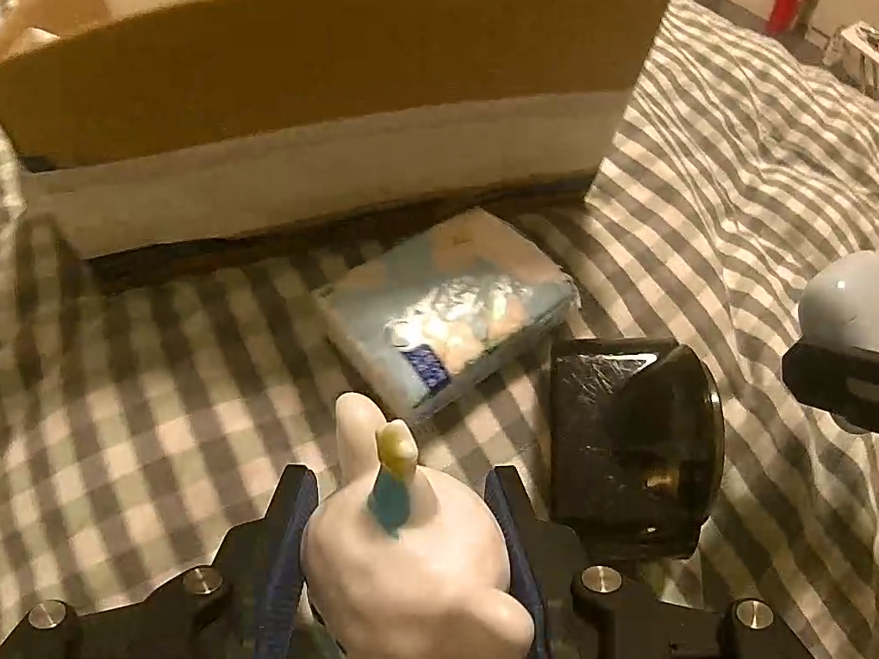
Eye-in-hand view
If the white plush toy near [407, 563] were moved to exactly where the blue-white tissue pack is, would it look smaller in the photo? yes
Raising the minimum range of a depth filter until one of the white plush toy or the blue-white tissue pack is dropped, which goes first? the white plush toy
